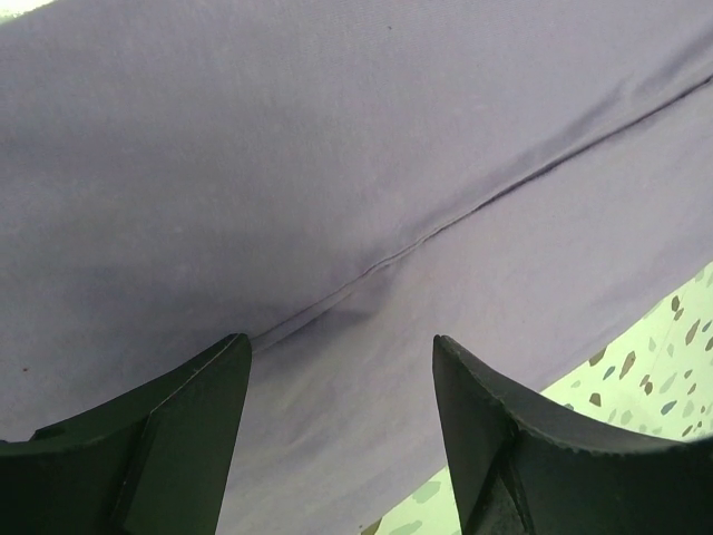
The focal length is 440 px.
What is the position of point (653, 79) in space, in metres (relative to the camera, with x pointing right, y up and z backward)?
(0.138, 0.091, -0.204)

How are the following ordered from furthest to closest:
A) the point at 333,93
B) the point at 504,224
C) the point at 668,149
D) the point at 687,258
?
1. the point at 687,258
2. the point at 668,149
3. the point at 504,224
4. the point at 333,93

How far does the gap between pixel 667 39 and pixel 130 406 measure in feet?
0.845

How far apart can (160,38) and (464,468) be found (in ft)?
0.441

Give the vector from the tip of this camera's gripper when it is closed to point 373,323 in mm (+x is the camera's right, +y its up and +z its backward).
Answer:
(12, 3, -28)

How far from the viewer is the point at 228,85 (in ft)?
0.407

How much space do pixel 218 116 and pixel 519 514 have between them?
12.2 cm

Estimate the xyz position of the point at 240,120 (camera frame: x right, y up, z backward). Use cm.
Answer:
(-3.7, 4.5, -12.9)

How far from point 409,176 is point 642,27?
132 millimetres

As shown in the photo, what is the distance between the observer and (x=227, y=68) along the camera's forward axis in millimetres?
123

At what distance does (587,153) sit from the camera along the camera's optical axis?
0.200 m

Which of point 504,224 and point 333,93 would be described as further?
point 504,224

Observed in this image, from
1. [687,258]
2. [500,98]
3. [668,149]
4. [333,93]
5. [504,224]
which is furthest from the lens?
[687,258]

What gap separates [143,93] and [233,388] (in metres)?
0.086

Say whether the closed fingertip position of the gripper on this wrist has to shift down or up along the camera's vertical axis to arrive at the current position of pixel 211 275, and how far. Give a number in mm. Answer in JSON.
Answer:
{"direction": "up", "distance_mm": 23}

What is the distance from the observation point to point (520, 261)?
8.03 inches

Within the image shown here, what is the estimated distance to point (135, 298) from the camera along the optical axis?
0.131 meters

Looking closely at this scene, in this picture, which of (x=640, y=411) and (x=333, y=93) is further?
(x=640, y=411)

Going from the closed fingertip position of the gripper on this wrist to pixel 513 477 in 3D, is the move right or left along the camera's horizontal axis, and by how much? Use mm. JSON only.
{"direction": "right", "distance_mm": 33}

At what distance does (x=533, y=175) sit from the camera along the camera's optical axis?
7.55 inches

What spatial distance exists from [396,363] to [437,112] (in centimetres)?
10.4

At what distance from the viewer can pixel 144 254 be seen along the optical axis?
12.9cm

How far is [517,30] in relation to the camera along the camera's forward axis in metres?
0.162

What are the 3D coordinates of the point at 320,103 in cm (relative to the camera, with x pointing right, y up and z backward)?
(-1.4, 5.3, -13.8)

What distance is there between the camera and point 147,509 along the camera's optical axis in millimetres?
76

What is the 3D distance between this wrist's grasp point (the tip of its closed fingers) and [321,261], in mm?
30

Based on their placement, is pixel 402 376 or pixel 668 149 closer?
pixel 402 376
